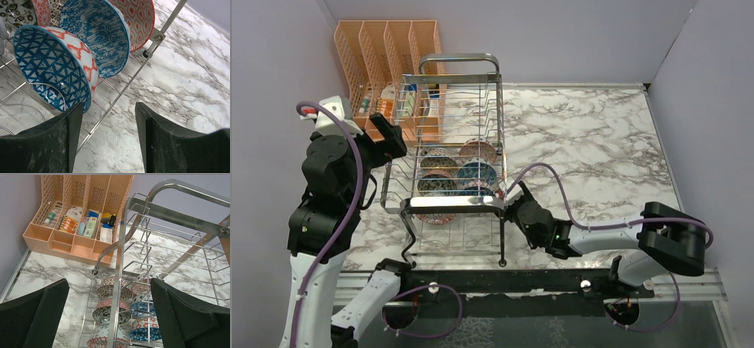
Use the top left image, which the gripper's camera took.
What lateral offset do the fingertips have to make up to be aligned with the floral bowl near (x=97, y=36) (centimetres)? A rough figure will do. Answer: left: 2
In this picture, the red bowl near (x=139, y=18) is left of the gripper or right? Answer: right
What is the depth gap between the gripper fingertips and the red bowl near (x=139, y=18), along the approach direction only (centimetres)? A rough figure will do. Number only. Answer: 19
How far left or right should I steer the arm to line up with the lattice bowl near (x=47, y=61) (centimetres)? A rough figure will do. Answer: left: 9
